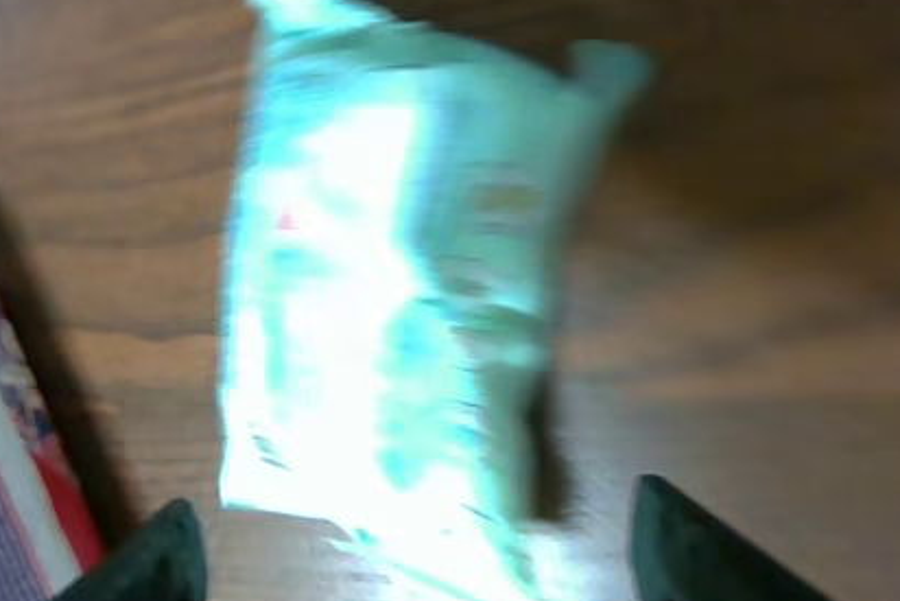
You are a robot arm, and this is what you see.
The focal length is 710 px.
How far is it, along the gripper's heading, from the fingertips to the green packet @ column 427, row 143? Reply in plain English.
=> About 1.8 inches, forward only.
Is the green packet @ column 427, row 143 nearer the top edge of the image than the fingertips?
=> Yes.
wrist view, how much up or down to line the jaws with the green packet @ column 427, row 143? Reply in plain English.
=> Offset is 1.7 inches up.
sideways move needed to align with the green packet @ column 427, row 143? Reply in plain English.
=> For the green packet @ column 427, row 143: 0.2 inches to the right.
